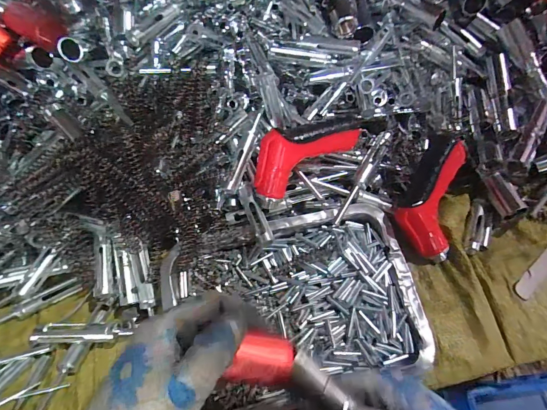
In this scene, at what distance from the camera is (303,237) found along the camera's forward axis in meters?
0.364

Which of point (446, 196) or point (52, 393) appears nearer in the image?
point (52, 393)

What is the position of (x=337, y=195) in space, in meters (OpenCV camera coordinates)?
(0.076, -0.011, 0.377)

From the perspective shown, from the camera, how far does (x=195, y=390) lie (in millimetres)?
179

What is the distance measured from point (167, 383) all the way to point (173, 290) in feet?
0.550

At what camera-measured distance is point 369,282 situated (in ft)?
1.117

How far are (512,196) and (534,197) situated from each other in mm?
53

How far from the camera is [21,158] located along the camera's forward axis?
1.174 feet

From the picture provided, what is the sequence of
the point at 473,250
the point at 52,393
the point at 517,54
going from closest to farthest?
the point at 52,393
the point at 473,250
the point at 517,54

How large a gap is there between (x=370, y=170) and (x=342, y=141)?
0.047 m

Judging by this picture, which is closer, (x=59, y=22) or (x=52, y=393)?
(x=52, y=393)

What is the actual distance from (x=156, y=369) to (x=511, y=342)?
0.350 metres

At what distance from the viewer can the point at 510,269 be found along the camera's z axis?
1.191ft

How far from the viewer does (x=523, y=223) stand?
1.234ft

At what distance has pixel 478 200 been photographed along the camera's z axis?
1.297ft

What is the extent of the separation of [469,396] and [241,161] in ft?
1.984

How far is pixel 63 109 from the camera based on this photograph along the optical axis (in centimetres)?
34.9

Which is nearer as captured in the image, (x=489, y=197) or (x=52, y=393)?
(x=52, y=393)

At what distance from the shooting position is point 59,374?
31.9 cm

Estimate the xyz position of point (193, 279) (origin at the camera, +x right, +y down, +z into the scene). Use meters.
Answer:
(-0.088, 0.081, 0.357)

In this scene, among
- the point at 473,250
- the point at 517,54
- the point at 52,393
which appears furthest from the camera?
the point at 517,54

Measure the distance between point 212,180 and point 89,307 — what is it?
0.188 meters

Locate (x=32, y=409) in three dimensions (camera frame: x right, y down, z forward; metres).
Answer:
(-0.229, 0.195, 0.311)
